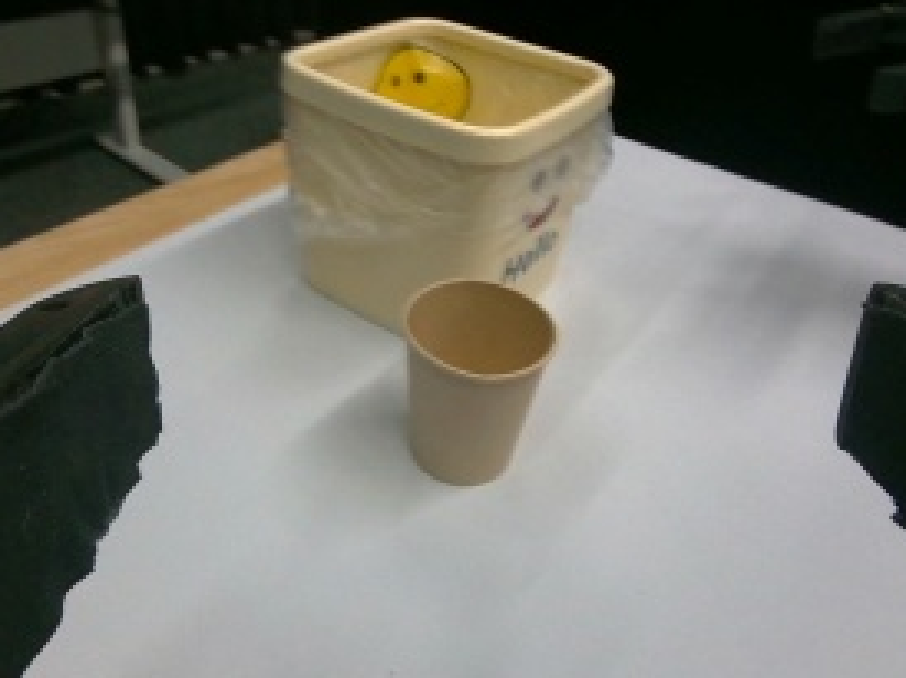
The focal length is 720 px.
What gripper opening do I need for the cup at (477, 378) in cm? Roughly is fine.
6 cm
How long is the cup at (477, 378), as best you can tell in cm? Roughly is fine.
10 cm
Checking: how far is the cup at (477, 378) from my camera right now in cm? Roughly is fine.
30 cm
